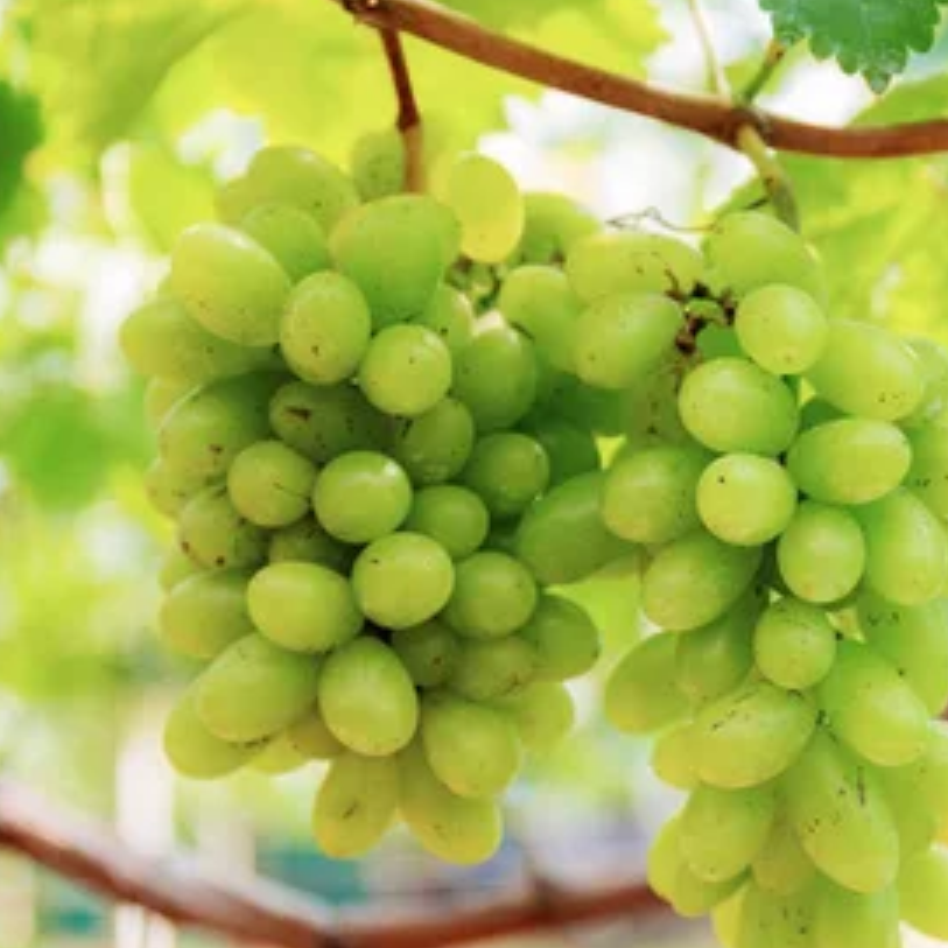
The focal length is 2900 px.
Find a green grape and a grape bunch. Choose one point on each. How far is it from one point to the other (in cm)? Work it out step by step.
Green grape: pixel (841, 816), depth ≈ 59.5 cm
Grape bunch: pixel (785, 585), depth ≈ 61.6 cm
Offset across the image ≈ 4.9 cm
Depth offset = 61.6 - 59.5 = 2.1 cm
Distance = √(offset across the image² + depth offset²) = √(4.9² + 2.1²) = 5.3 cm
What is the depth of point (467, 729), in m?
0.626
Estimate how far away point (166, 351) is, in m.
0.639
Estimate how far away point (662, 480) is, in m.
0.601
